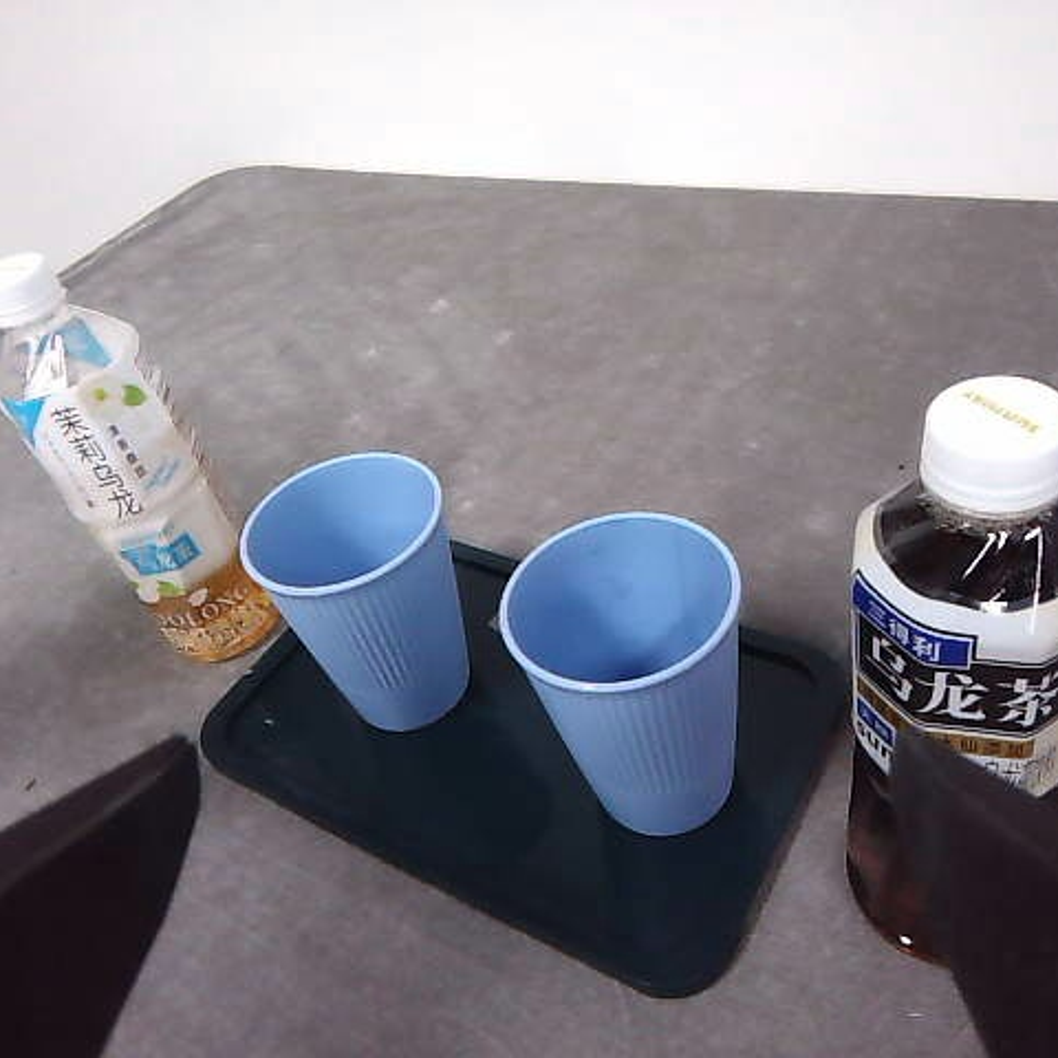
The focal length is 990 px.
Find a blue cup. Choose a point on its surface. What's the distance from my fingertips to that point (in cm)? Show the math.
Where the fingertips would meet: pixel (552, 764), depth ≈ 12.3 cm
Blue cup: pixel (347, 538), depth ≈ 44.0 cm
Forward = object depth − fingertip depth = 44.0 − 12.3 = 31.7 cm
Right of the fingertips ≈ -8.8 cm
Down from the fingertips ≈ -2.4 cm
Distance = √(forward² + right² + down²) = √(31.7² + (-8.8)² + (-2.4)²) = 33.0 cm
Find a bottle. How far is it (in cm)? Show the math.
Pixel: (78, 391)
Edges: (62, 495), (175, 418)
Apparent span = √((175 − 62)² + (495 − 418)²) = 137 px
True span ≈ 5.6 cm
Depth = focal length × true span / apparent span = 990 × 5.6 / 137 = 40.5 cm
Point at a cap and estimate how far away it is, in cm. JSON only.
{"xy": [999, 430], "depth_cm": 21.9}
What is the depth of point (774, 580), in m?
0.476
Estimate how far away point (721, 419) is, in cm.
57.4
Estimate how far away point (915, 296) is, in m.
0.624
